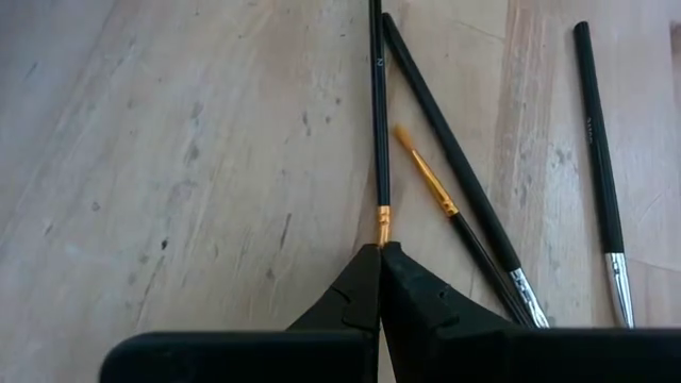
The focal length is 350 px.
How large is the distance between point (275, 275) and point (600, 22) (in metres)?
0.168

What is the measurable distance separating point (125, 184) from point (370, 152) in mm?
74

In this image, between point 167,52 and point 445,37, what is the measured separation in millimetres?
94

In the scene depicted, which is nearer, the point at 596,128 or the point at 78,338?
the point at 78,338

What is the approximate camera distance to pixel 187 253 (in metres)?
0.096

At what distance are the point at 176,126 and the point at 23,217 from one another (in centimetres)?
4.5

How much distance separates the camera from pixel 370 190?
0.115 m

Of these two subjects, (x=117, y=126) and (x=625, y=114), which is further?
(x=625, y=114)

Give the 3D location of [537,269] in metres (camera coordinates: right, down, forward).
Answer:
(0.069, 0.026, 0.121)

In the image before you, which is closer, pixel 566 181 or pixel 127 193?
pixel 127 193

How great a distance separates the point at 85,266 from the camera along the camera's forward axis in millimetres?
90

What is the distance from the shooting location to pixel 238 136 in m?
0.105

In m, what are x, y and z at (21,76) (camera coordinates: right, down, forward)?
(-0.089, -0.033, 0.094)

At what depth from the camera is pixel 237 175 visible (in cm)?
10.3

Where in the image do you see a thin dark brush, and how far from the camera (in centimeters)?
(377, 106), 11.8 centimeters

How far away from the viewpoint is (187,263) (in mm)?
96

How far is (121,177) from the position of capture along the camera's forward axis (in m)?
0.096

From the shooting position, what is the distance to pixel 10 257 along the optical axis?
0.087 metres
